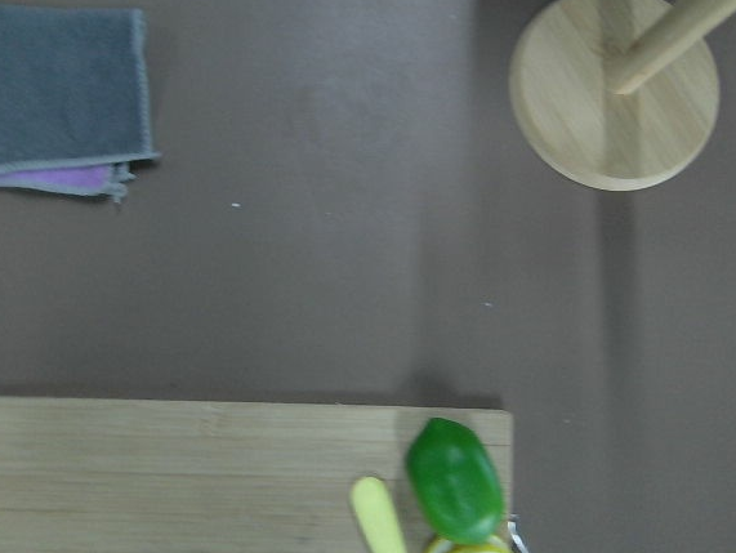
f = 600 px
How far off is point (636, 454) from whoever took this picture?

0.40 m

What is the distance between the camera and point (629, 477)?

0.39 m

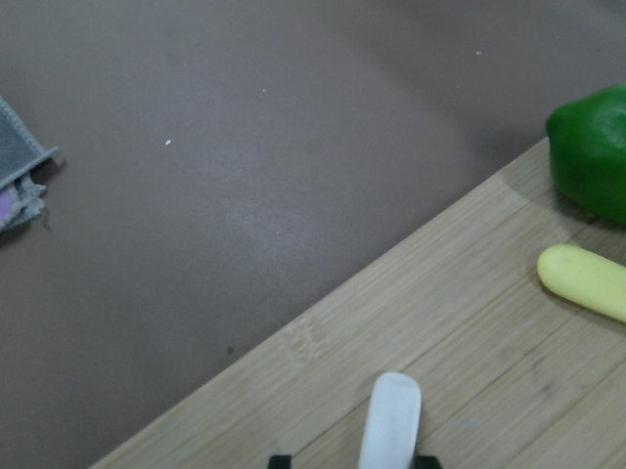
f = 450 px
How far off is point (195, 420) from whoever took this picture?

0.17 m

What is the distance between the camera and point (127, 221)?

0.23 m

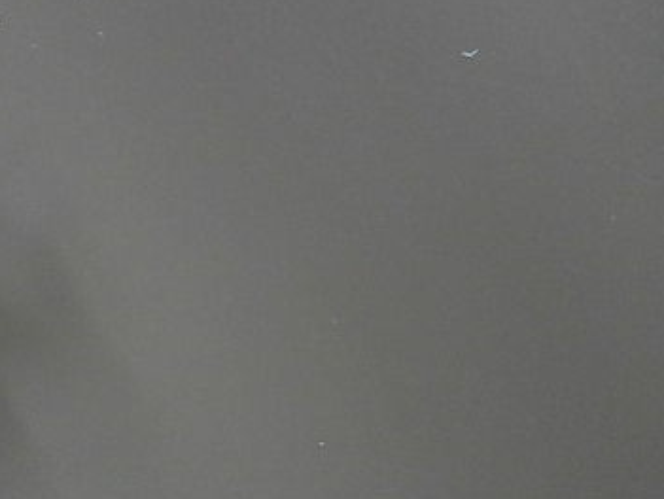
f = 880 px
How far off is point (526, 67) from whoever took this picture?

0.44 m

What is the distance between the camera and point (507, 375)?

0.43 m

